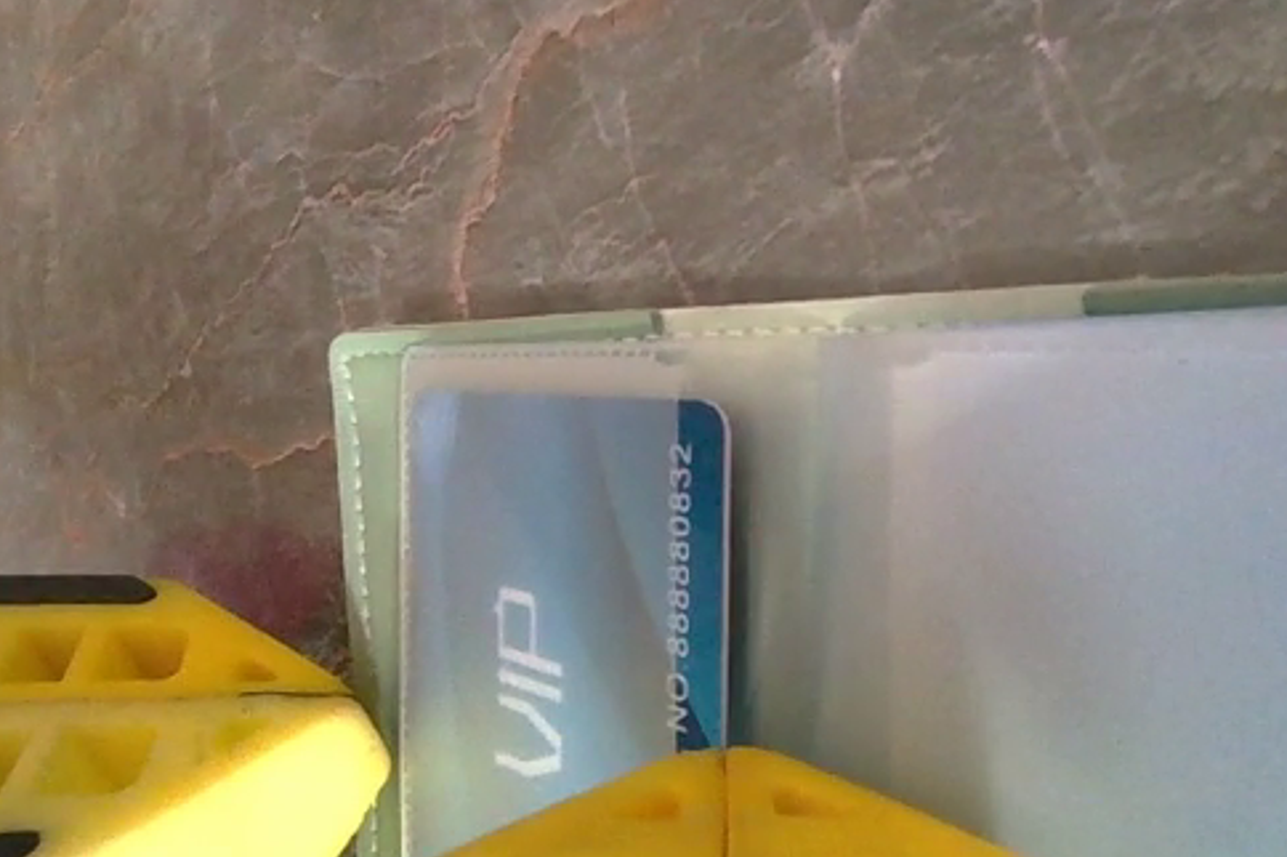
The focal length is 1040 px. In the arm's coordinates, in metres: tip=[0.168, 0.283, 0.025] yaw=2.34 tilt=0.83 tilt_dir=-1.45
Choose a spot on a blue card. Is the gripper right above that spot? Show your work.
Blue card: pixel (565, 648)
Spot straight below the gripper: (805, 774)
Error right in the image ~ -0.025 m
Error up in the image ~ 0.010 m
Image right, in the arm's axes = (cos(yaw), sin(yaw)) = (cos(2.34), sin(2.34)) = (-0.696, 0.718)
Image up, in the arm's axes = (-sin(yaw), cos(yaw)) = (-0.718, -0.696)
Move = error right * image right + error up * image up = -0.025 * (-0.696, 0.718) + 0.010 * (-0.718, -0.696) = (0.010, -0.025) m
New position = tip + move = (0.168, 0.283) + (0.010, -0.025) = (0.178, 0.258) m
Length of the move = sqrt(0.010**2 + (-0.025)**2) = 0.027 m
Lined up (within 0.02 m)? 0.027 >= 0.02, so no
